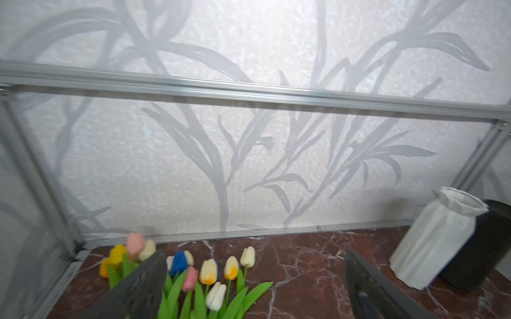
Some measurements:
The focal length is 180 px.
lateral correction for the tulip at (215, 296) - left
forward reach from the fingertips to the tulip at (215, 296) - 0.138 m
